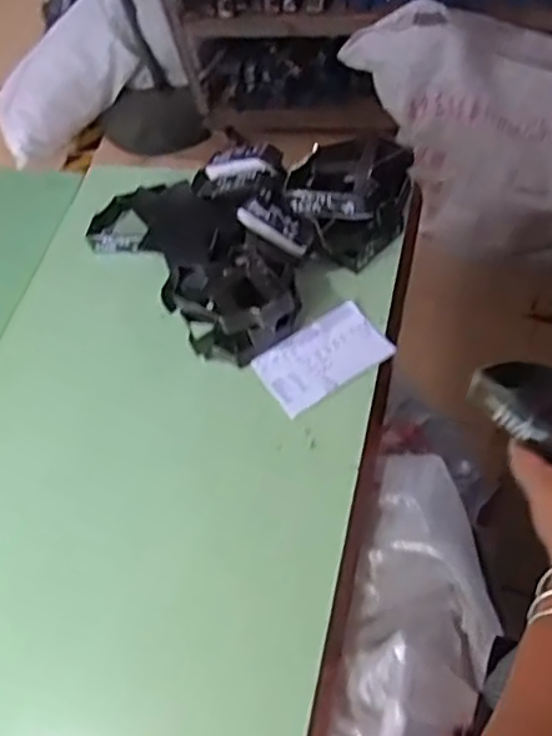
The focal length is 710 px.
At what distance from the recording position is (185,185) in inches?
41.82

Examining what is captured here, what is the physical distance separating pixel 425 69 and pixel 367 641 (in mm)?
1245

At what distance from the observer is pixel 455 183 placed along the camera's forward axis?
1613 millimetres

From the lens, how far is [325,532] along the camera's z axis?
782 mm

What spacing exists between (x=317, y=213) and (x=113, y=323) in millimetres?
302

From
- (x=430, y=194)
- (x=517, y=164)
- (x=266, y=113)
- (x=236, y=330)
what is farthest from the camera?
(x=266, y=113)

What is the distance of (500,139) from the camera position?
60.08 inches

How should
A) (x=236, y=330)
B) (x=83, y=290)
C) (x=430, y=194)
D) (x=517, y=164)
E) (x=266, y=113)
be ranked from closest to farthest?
(x=236, y=330) < (x=83, y=290) < (x=517, y=164) < (x=430, y=194) < (x=266, y=113)

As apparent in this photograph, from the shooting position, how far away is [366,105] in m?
2.06

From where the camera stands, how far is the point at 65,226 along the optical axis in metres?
1.06

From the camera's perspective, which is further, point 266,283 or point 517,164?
point 517,164

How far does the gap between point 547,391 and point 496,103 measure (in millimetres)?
1180

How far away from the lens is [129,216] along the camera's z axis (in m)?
1.05

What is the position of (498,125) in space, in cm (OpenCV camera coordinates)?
(48.9, -52.4, 151.9)

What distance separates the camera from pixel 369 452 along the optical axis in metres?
0.83

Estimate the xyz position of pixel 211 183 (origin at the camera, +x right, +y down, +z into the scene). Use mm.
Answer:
(-81, -249, 996)

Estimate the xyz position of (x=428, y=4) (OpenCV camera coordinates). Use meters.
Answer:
(0.352, -0.815, 1.608)

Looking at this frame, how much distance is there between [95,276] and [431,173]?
924 mm

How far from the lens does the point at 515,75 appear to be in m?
1.53

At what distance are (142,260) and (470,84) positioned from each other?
87.6 cm

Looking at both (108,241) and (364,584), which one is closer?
(364,584)

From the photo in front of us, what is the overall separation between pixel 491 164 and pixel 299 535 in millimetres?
1099

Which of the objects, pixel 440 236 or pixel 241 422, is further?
pixel 440 236
